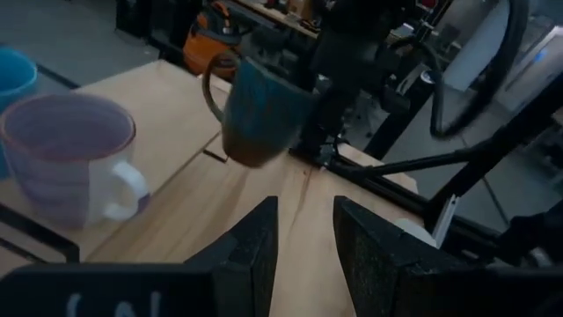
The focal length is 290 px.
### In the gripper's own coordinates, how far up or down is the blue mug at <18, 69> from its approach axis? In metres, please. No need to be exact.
Up 0.05 metres

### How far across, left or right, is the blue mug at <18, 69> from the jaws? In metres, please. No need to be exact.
Left 0.25 metres

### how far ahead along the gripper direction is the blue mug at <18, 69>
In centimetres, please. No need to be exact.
18 centimetres

